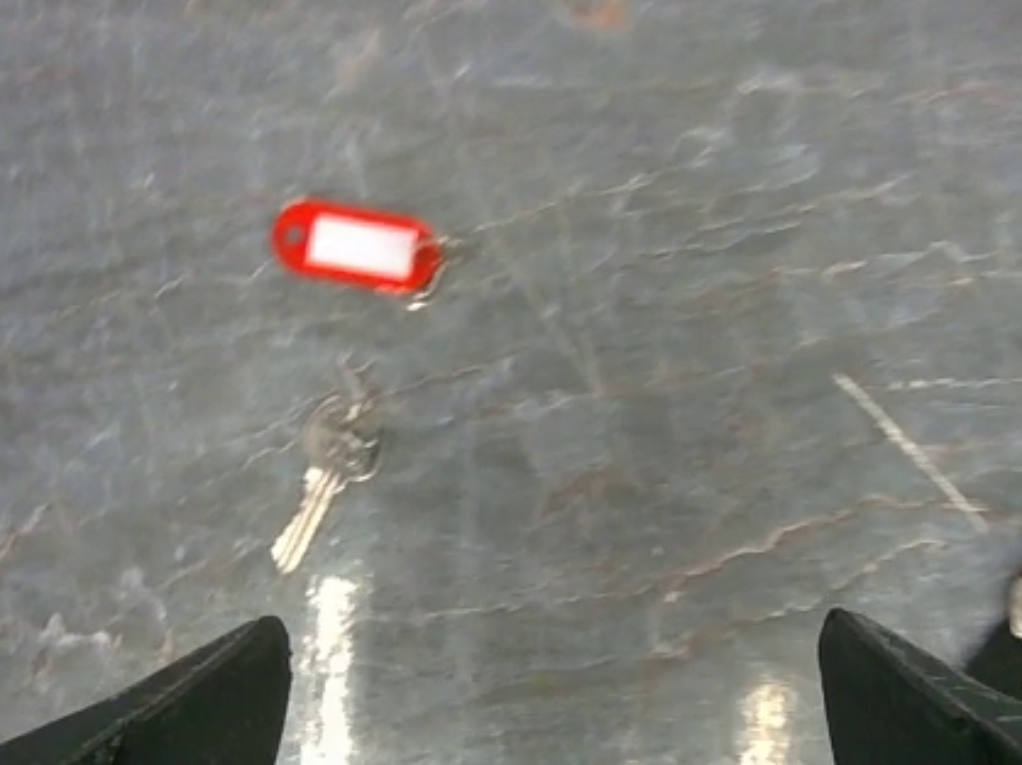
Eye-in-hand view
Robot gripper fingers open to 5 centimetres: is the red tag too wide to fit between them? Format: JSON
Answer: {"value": false}
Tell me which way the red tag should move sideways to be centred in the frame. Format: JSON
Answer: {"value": "right"}
